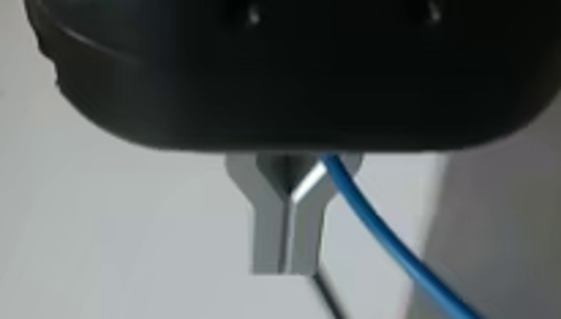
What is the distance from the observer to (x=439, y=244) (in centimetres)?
19.3

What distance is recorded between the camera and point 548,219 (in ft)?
0.618

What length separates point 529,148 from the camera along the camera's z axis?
7.83 inches

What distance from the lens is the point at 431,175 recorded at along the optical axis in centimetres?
20.3

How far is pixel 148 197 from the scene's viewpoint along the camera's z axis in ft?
0.860
